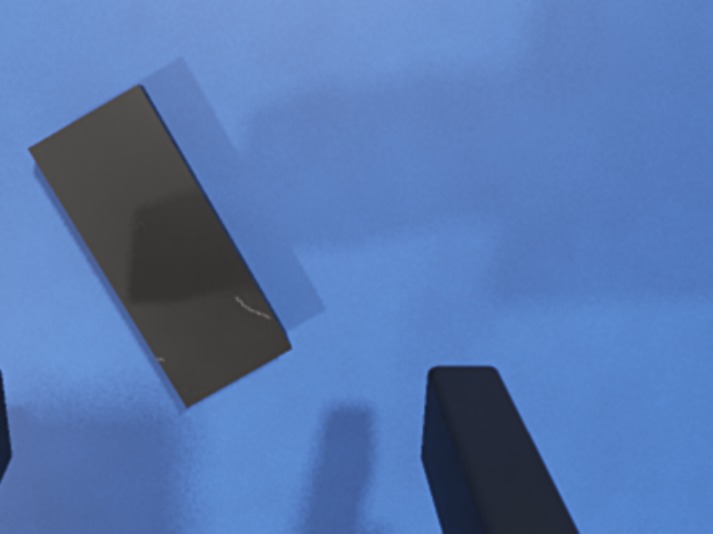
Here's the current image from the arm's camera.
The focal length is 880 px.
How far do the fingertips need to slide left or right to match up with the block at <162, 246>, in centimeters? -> Left 1.3 centimeters
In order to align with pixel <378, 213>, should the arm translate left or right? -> Right
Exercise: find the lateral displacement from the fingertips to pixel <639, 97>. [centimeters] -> Right 8.6 centimeters
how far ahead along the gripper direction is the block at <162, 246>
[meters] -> Approximately 0.047 meters
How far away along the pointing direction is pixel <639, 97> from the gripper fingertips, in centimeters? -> Approximately 7.3 centimeters
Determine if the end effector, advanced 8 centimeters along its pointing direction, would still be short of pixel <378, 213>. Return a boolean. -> False
